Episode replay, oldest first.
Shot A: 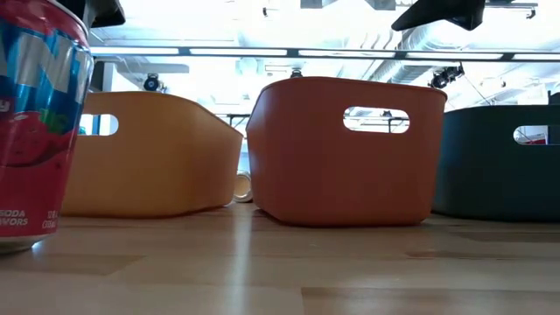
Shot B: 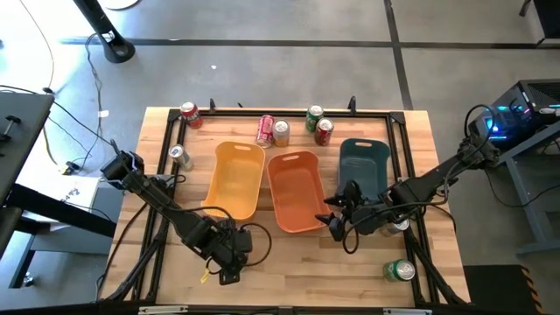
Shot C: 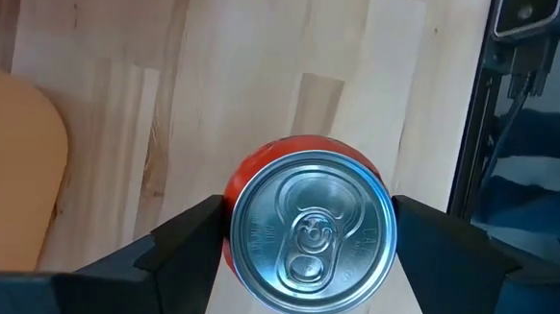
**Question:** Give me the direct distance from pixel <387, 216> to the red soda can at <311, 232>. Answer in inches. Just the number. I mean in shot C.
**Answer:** 0.9

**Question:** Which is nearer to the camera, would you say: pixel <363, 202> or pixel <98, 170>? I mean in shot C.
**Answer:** pixel <363, 202>

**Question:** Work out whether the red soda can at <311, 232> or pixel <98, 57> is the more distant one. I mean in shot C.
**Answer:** pixel <98, 57>

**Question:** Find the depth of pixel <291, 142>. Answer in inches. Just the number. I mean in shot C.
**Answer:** 3.7

